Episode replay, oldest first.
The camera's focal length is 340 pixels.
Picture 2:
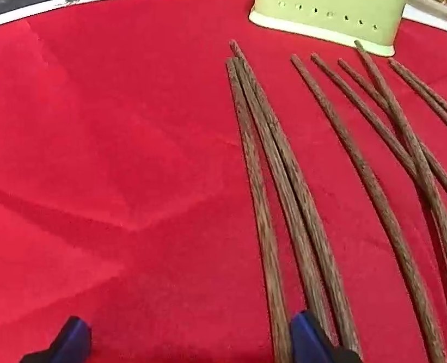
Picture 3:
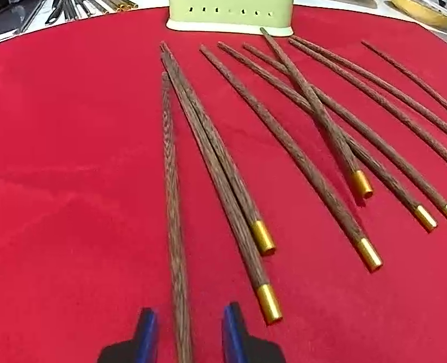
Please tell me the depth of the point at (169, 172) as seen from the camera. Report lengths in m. 0.18 meters.
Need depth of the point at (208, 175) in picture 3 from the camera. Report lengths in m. 0.19 meters.
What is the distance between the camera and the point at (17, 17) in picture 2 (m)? 0.32 meters.
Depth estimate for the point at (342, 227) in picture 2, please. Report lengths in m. 0.15 meters.
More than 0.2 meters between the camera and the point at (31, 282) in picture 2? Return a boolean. False
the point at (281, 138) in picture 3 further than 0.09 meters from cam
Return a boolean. True
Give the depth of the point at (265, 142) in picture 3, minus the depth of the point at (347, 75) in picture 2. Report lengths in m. -0.03 meters.
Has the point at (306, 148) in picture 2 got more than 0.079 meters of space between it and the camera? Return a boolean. True
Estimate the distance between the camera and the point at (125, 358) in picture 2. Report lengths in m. 0.11 meters.
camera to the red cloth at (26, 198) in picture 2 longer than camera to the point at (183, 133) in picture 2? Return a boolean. False
